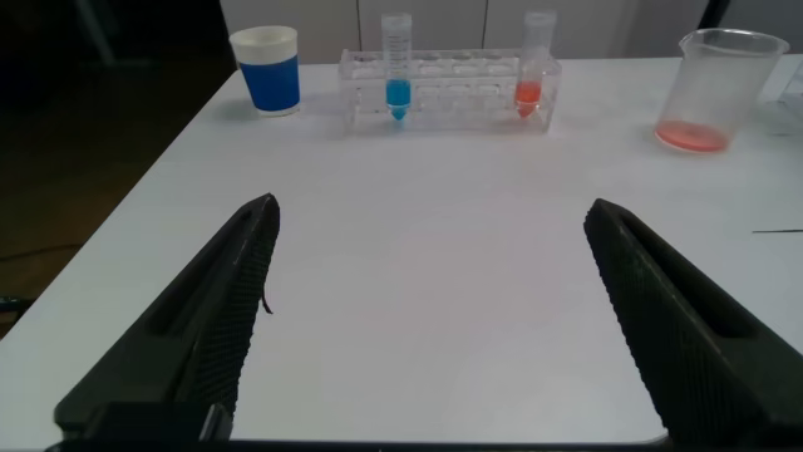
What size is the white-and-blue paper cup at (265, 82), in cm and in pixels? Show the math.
Actual size ~ 10.7 cm
Edges: (263, 26), (267, 114)
Size in pixels = sqrt((267 - 263)**2 + (114 - 26)**2) = 88 px
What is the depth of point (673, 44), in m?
1.18
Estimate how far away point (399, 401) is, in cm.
23.1
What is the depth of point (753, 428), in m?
0.06
